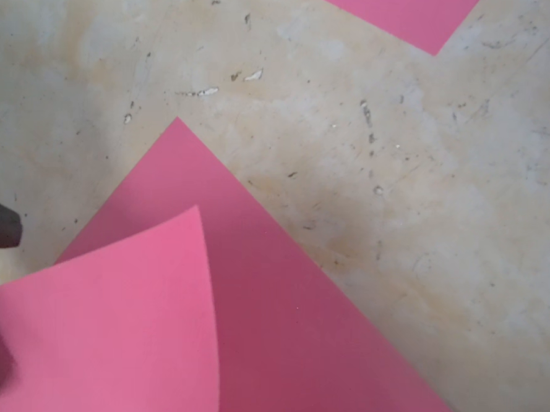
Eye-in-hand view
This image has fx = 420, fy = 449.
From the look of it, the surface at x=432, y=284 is 5.6 inches from the camera.
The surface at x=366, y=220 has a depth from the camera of 5.9 inches.
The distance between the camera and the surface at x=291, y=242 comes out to 6.2 inches.
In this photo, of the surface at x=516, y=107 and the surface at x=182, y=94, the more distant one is the surface at x=182, y=94.
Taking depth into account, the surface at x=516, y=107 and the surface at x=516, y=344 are 2.7 inches apart.
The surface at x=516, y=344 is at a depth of 5.2 inches.
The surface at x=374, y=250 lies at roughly 5.8 inches from the camera.
